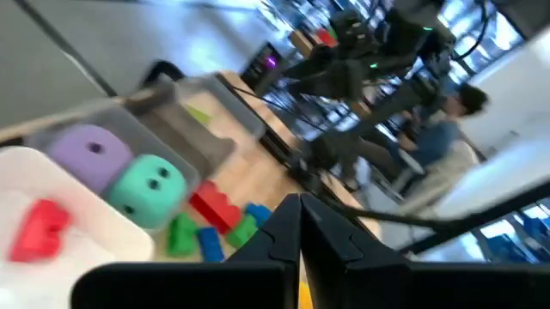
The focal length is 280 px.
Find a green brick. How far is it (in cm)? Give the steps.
Position in the image: (239, 235)
Opposite edges: (230, 244), (254, 220)
Apparent span = sqrt((254 - 230)^2 + (244 - 220)^2) = 34 px
Physical span: about 6.5 cm
Distance from the camera = focal length * physical span / apparent span = 280 * 6.5 / 34 = 53.5 cm
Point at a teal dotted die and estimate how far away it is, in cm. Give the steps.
Position in the image: (148, 191)
Opposite edges: (125, 172), (174, 210)
Apparent span = sqrt((174 - 125)^2 + (210 - 172)^2) = 62 px
Physical span: about 8.2 cm
Distance from the camera = focal length * physical span / apparent span = 280 * 8.2 / 62 = 37.0 cm
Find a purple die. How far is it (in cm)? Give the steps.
Position in the image: (87, 149)
Opposite edges: (63, 131), (117, 174)
Apparent span = sqrt((117 - 63)^2 + (174 - 131)^2) = 69 px
Physical span: about 8.3 cm
Distance from the camera = focal length * physical span / apparent span = 280 * 8.3 / 69 = 33.7 cm
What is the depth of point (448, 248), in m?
3.716
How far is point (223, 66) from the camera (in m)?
2.716
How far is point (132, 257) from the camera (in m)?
0.342
